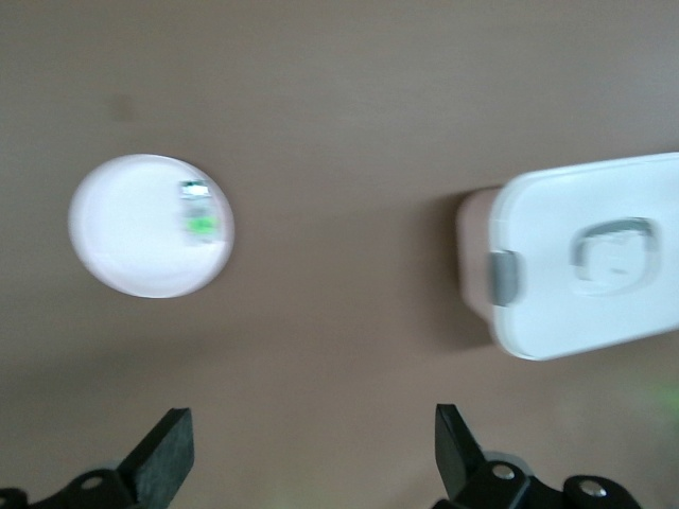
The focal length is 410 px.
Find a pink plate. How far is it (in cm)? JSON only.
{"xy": [134, 239], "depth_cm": 53.6}
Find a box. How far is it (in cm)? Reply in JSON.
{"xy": [585, 255], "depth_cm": 50.4}
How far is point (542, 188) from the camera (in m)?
0.476
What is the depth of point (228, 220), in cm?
55.7
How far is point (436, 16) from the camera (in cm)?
56.6
